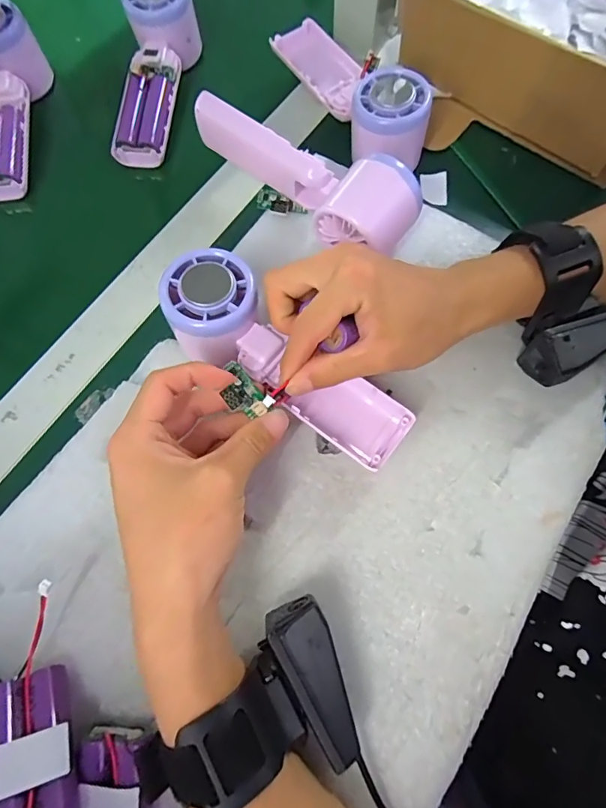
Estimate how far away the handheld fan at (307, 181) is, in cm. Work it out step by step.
Edges: (197, 127), (421, 206)
Real size ≈ 16.6 cm
Size in the image = √((421 − 197)² + (206 − 127)²) = 238 px
Focal length ≈ 460 px
Depth = focal length × real size ÷ size in the image = 460 × 16.6 ÷ 238 = 32.1 cm
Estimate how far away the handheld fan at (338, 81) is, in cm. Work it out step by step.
Edges: (306, 18), (414, 169)
Real size ≈ 14.6 cm
Size in the image = √((414 − 306)² + (169 − 18)²) = 186 px
Depth = focal length × real size ÷ size in the image = 460 × 14.6 ÷ 186 = 36.1 cm
